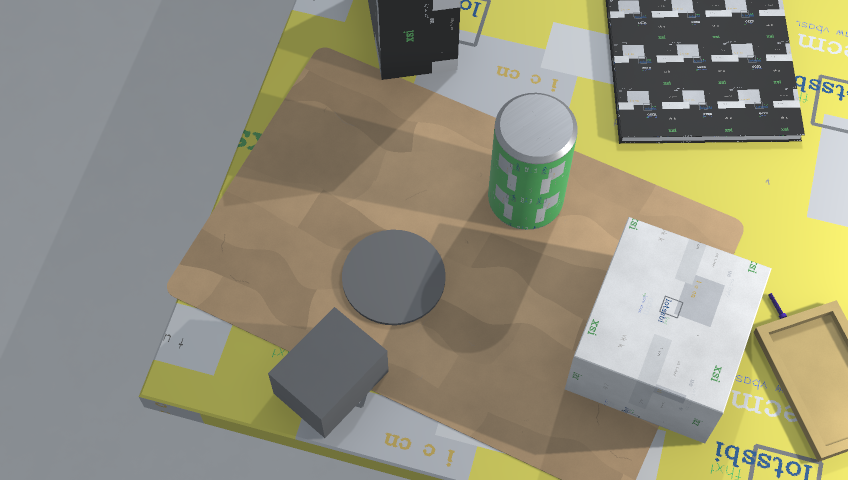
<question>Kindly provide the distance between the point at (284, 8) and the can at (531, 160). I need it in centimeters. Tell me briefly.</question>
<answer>Roughly 145.3 centimetres.</answer>
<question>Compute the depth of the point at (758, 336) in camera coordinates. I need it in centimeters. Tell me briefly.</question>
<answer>Around 111.5 centimetres.</answer>
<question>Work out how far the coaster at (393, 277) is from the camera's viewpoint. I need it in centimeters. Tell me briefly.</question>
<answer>114.0 centimetres.</answer>
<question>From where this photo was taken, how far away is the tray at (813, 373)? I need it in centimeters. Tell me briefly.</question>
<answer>Estimated at 110.4 centimetres.</answer>
